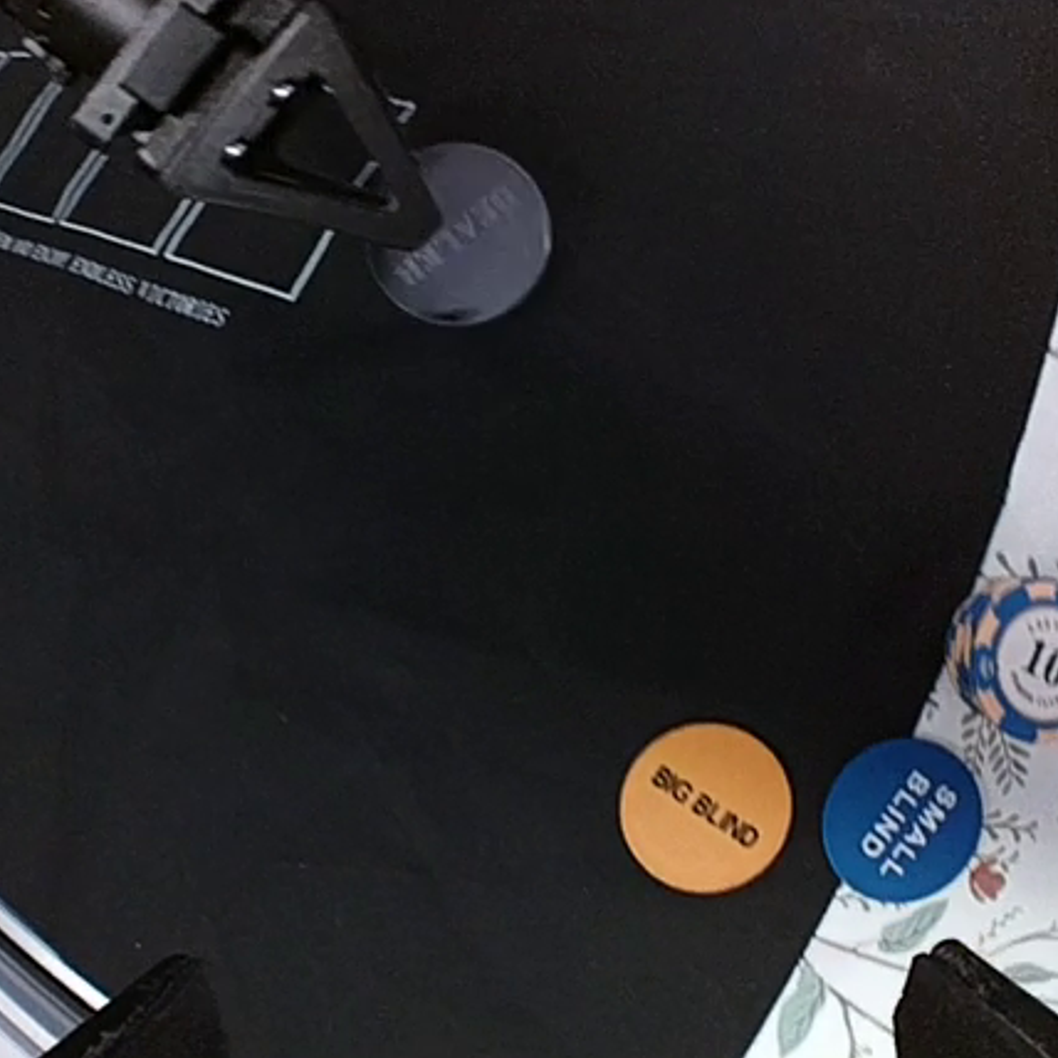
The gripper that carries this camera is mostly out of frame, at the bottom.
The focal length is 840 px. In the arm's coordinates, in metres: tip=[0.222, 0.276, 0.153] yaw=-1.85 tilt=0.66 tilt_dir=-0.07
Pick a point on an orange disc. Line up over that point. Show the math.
Orange disc: pixel (708, 797)
Spot straight below the gripper: (642, 856)
Gap right in the image ≈ 0.019 m
Gap up in the image ≈ 0.016 m
Image right, in the arm's axes = (cos(yaw), sin(yaw)) = (cos(-1.85), sin(-1.85)) = (-0.276, -0.961)
Image up, in the arm's axes = (-sin(yaw), cos(yaw)) = (0.961, -0.276)
Move = gap right × image right + gap up × image up = 0.019 × (-0.276, -0.961) + 0.016 × (0.961, -0.276) = (0.010, -0.023) m
New position = tip + move = (0.222, 0.276) + (0.010, -0.023) = (0.232, 0.253) m
Length of the move = √(0.010² + (-0.023)²) = 0.025 m
Lined up before moving (within 0.02 m)? 0.025 ≥ 0.02, so no
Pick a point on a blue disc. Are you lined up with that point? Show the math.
Blue disc: pixel (901, 821)
Spot straight below the gripper: (642, 856)
Gap right in the image ≈ 0.075 m
Gap up in the image ≈ 0.005 m
Image right, in the arm's axes = (cos(yaw), sin(yaw)) = (cos(-1.85), sin(-1.85)) = (-0.276, -0.961)
Image up, in the arm's axes = (-sin(yaw), cos(yaw)) = (0.961, -0.276)
Move = gap right × image right + gap up × image up = 0.075 × (-0.276, -0.961) + 0.005 × (0.961, -0.276) = (-0.016, -0.073) m
New position = tip + move = (0.222, 0.276) + (-0.016, -0.073) = (0.206, 0.203) m
Length of the move = √((-0.016)² + (-0.073)²) = 0.075 m
Lined up (within 0.02 m)? 0.075 ≥ 0.02, so no
